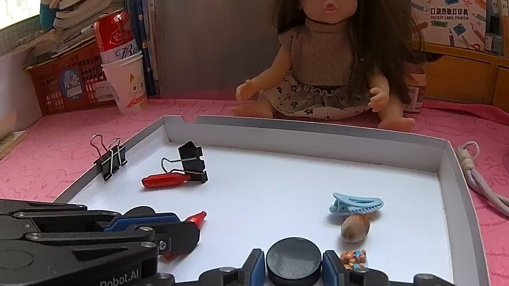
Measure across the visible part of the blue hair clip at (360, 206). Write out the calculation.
Real size ≈ 3.4 cm
Edges: (333, 203), (379, 209)
Size in pixels = √((379 - 333)² + (209 - 203)²) = 46 px
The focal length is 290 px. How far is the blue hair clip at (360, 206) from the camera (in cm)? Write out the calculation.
Depth = focal length · real size / size in pixels = 290 · 3.4 / 46 = 21.4 cm
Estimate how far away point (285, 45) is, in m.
0.353
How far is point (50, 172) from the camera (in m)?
0.302
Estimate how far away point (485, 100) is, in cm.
36.2
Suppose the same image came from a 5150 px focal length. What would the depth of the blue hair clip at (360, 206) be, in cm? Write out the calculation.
Depth = focal length · real size / size in pixels = 5150 · 3.4 / 46 = 380.7 cm
